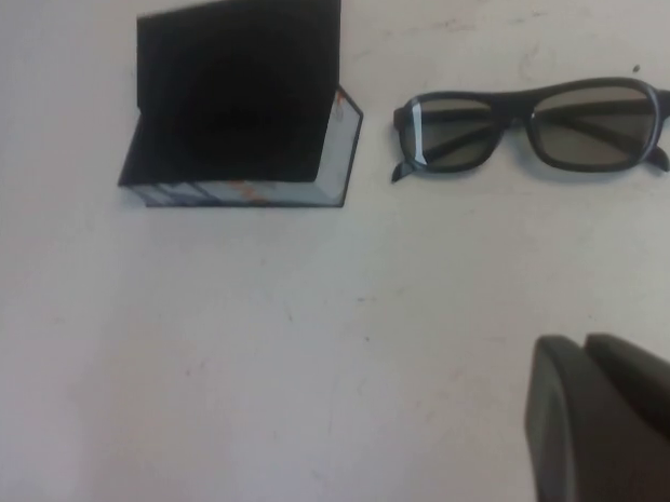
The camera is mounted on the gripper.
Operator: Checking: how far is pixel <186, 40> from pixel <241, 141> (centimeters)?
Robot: 8 centimeters
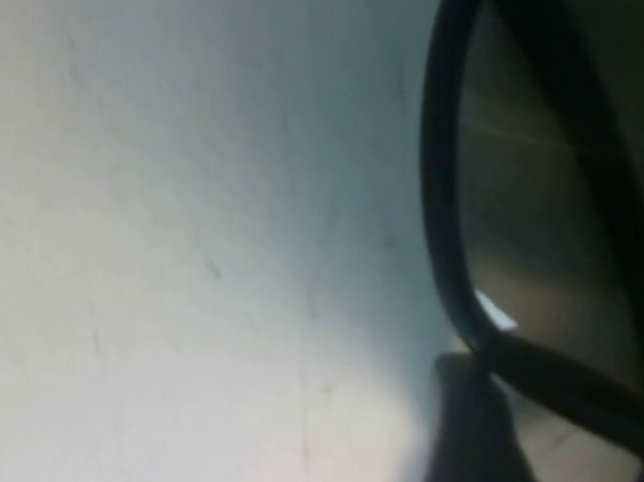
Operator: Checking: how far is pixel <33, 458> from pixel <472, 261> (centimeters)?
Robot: 7 centimeters
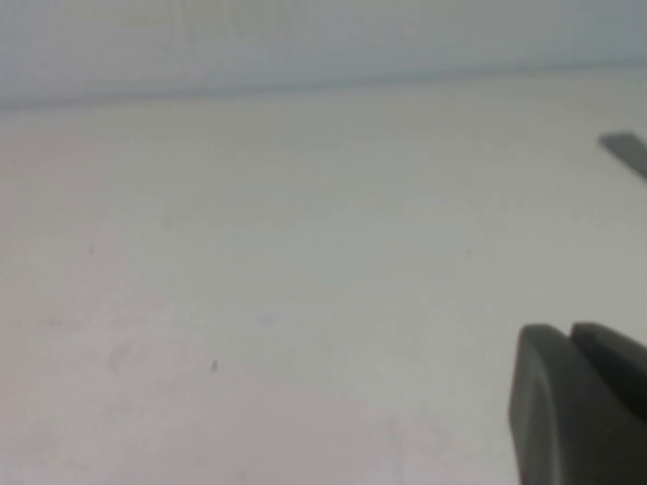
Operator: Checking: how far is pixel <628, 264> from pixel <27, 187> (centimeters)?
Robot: 49 centimeters
